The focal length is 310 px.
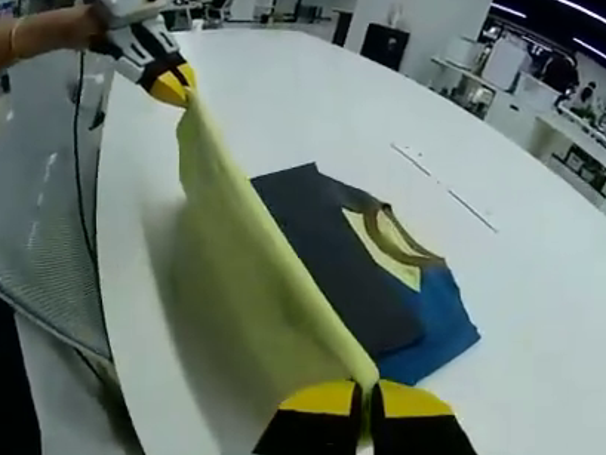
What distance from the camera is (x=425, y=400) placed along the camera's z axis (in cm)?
8.6

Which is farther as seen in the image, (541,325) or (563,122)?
(563,122)

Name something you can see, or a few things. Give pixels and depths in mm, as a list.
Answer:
- folded garment (360, 263): 345 mm

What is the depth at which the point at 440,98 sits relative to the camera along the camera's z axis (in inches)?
40.38

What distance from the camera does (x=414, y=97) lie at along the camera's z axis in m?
0.947

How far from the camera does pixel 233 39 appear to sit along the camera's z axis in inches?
51.26

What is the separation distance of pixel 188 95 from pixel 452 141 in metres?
0.661

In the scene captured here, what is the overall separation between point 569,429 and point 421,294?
0.249 m

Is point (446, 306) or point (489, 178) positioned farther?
point (489, 178)

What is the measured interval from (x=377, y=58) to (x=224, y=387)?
9.696 feet

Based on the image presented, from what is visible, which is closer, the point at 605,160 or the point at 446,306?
the point at 446,306

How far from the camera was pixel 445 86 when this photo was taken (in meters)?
2.670

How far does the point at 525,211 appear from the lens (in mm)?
523

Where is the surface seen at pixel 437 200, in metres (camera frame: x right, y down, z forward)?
(0.227, -0.046, 0.493)

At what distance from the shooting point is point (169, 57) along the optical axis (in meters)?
0.281

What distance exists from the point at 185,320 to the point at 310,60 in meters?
1.111

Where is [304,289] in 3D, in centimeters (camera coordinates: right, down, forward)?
(0.0, 3.0, 15.0)

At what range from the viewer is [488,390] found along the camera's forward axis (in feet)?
0.799
